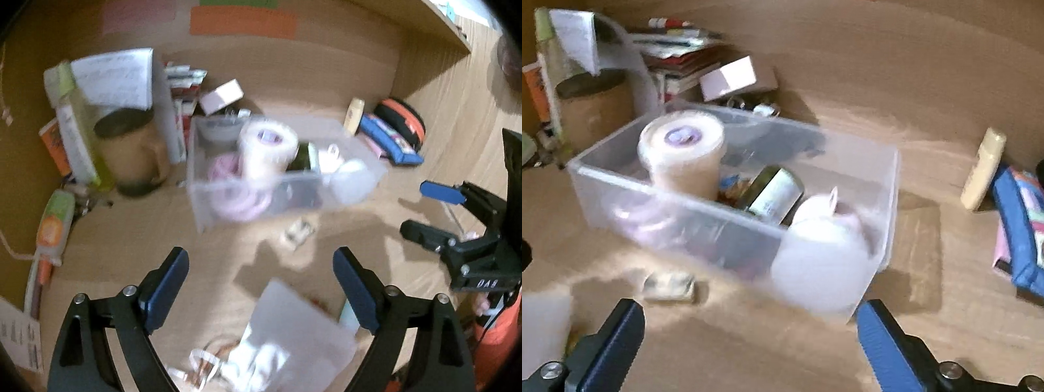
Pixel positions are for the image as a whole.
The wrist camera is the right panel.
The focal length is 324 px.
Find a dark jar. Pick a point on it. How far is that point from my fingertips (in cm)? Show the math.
Where the fingertips would meet: pixel (753, 310), depth ≈ 12.9 cm
Dark jar: pixel (772, 195), depth ≈ 25.0 cm
Ahead = object depth - fingertip depth = 25.0 - 12.9 = 12.1 cm
Right of the fingertips ≈ 1.6 cm
Down from the fingertips ≈ -5.6 cm
Straight-line distance = √(ahead² + right² + down²) = √(12.1² + 1.6² + (-5.6)²) = 13.4 cm
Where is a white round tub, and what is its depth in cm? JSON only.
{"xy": [681, 155], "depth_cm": 22.4}
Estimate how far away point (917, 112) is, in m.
0.34
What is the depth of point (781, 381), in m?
0.19
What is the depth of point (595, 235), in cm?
28.7
